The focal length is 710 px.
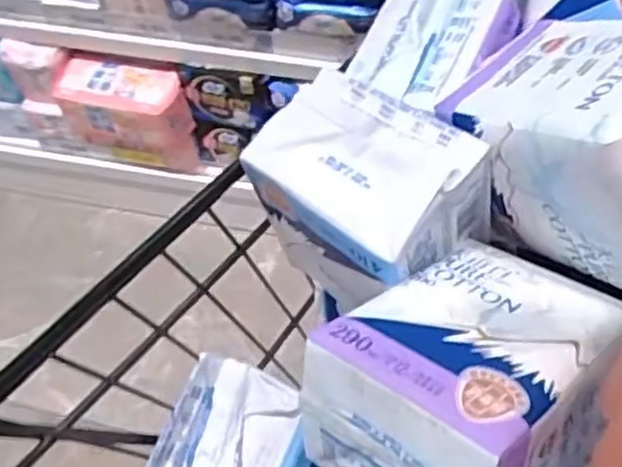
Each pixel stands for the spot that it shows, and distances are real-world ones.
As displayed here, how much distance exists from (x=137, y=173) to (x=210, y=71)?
299 mm

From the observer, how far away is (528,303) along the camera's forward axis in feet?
0.98

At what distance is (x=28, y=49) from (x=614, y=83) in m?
1.07

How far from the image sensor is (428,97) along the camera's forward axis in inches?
14.00

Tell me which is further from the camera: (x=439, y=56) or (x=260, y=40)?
(x=260, y=40)

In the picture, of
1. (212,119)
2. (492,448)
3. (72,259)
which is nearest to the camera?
(492,448)

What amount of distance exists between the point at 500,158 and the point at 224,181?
12.8 cm

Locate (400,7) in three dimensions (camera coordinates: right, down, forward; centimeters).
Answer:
(5.0, -12.7, 40.0)

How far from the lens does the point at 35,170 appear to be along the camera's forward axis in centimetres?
135.9

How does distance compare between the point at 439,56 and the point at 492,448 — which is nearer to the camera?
the point at 492,448

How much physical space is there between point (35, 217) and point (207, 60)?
591mm

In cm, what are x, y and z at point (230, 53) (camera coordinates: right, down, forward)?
(-12.0, -26.7, 105.8)

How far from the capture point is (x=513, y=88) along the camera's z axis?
30.9cm

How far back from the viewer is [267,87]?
3.474ft

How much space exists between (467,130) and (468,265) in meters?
0.06

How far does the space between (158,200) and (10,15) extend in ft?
1.31

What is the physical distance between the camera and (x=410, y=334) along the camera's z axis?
28.1 cm

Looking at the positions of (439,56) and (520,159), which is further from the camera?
(439,56)

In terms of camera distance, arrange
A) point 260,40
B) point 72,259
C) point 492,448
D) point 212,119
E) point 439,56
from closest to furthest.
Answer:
point 492,448 < point 439,56 < point 260,40 < point 212,119 < point 72,259

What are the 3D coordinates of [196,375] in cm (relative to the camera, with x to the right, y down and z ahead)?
(-6.0, 7.4, 37.1)

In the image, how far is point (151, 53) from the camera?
1.10 m

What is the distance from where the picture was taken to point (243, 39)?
3.389 ft

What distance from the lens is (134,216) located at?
1407 mm
